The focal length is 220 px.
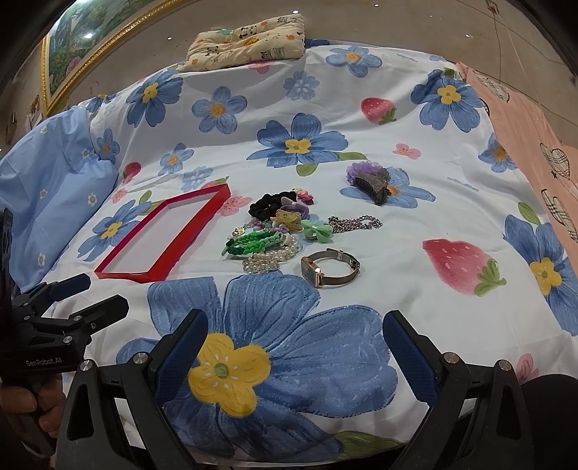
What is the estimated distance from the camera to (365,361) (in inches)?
6.24

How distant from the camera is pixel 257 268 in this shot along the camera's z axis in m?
0.27

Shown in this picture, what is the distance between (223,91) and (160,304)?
2.185 feet

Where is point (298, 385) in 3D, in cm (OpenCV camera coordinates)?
(0.4, 11.0, 15.5)

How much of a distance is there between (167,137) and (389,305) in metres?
0.82

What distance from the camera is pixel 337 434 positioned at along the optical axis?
0.13 meters

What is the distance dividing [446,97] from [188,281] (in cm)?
80.0

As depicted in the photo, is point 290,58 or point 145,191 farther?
point 145,191

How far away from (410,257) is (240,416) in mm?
239

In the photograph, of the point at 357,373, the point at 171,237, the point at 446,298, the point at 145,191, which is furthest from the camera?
the point at 145,191

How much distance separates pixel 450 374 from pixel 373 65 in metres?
0.80

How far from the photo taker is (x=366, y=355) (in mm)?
162

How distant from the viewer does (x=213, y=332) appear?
0.20m

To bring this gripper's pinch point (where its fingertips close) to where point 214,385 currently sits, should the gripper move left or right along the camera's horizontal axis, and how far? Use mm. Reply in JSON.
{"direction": "left", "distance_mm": 70}

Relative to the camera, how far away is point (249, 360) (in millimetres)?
174

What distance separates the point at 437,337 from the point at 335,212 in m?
0.24

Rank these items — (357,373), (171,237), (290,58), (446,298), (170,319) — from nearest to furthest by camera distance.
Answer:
(357,373)
(446,298)
(170,319)
(171,237)
(290,58)

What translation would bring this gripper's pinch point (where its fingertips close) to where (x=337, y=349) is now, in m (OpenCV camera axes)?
(0.036, 0.049, 0.043)

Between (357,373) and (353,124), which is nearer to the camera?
(357,373)

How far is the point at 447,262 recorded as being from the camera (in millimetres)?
217

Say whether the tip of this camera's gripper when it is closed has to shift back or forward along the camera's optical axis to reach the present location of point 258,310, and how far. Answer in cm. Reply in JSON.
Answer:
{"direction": "forward", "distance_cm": 7.4}

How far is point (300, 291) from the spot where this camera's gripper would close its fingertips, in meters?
0.09

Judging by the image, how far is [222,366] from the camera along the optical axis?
17.1 centimetres

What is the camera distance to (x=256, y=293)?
8.39 inches

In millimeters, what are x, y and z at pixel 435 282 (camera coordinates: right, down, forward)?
(154, 37, 205)

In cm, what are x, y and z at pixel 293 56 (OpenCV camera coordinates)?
(-0.1, -60.8, 51.1)

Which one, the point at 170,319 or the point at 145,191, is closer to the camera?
the point at 170,319
